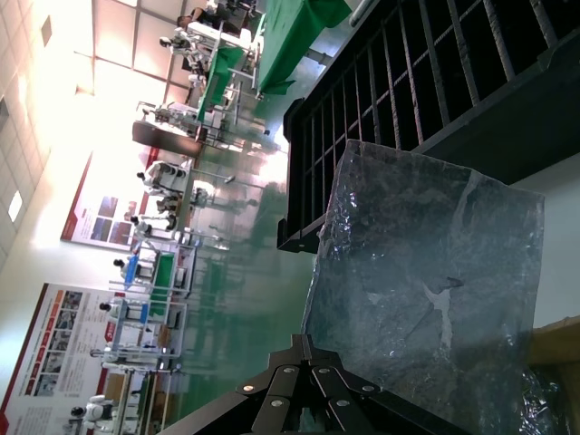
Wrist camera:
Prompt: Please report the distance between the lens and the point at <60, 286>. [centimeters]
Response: 694.2 cm

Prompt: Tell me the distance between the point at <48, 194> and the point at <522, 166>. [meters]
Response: 8.725 m

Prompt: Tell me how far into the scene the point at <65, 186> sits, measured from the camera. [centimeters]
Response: 752.7 cm

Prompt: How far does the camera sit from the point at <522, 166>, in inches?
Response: 16.0 in

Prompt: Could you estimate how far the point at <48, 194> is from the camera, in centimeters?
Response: 735.3 cm

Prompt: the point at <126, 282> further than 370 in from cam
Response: no

